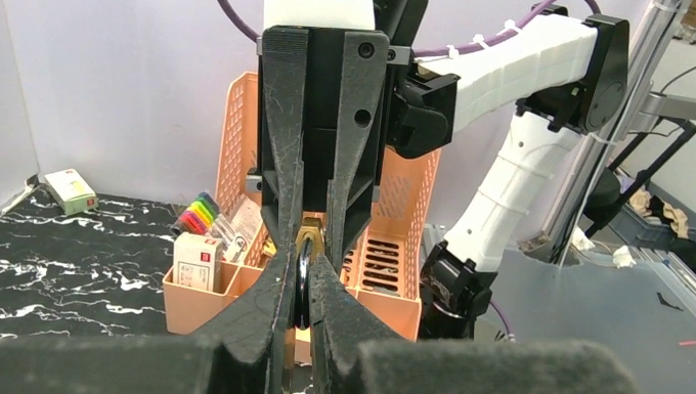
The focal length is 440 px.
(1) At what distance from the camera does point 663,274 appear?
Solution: The camera is 90.0 cm from point 663,274.
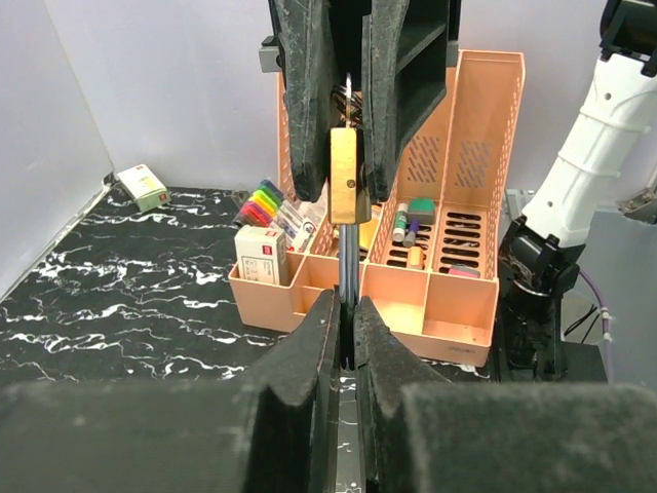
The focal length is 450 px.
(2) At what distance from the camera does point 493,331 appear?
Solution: The camera is 56.5 cm from point 493,331.
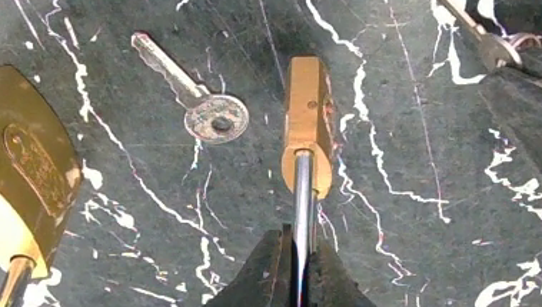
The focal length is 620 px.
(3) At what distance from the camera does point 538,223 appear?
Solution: The camera is 21.7 cm from point 538,223.
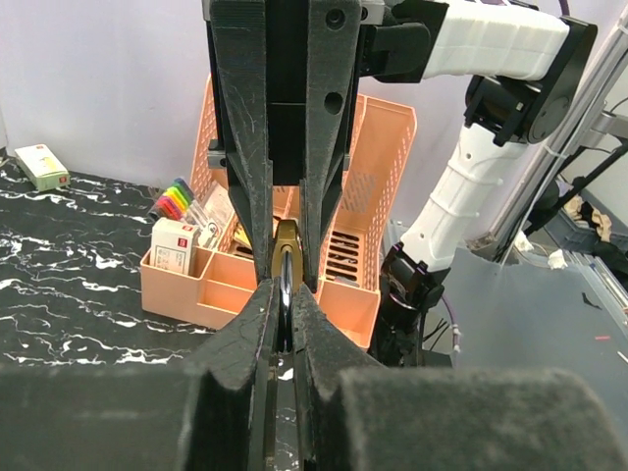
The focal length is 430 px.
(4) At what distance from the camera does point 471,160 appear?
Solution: The camera is 51.5 cm from point 471,160.
